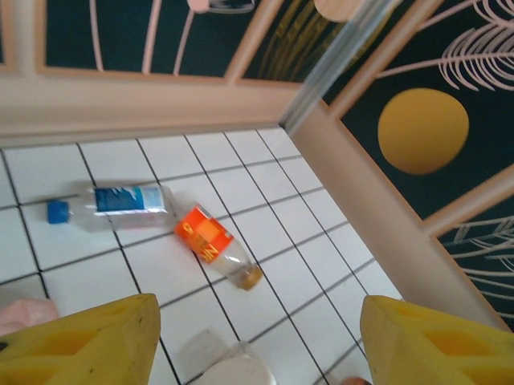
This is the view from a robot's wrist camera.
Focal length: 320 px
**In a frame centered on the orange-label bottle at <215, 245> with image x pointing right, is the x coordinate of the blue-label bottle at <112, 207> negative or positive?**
negative

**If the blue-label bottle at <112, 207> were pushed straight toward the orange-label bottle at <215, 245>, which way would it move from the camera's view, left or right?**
right

